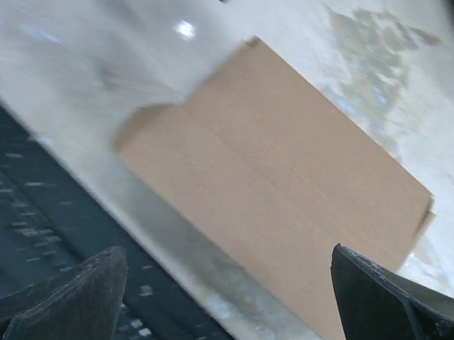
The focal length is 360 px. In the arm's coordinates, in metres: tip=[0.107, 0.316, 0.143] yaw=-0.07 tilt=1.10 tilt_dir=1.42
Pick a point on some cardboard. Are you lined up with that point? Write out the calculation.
Cardboard: at (261, 163)
Going straight down, the gripper lands at: (202, 271)
Gap right in the picture ≈ 0.030 m
Gap up in the picture ≈ 0.061 m
Picture right, in the arm's axes = (cos(yaw), sin(yaw)) = (cos(-0.07), sin(-0.07)) = (0.998, -0.070)
Picture up, in the arm's axes = (-sin(yaw), cos(yaw)) = (0.070, 0.998)
Move = gap right × picture right + gap up × picture up = 0.030 × (0.998, -0.070) + 0.061 × (0.070, 0.998) = (0.034, 0.059) m
Target = tip + move = (0.107, 0.316) + (0.034, 0.059) = (0.141, 0.375) m
Distance to move = √(0.034² + 0.059²) = 0.068 m
Lined up (within 0.02 m)? 0.068 ≥ 0.02, so no
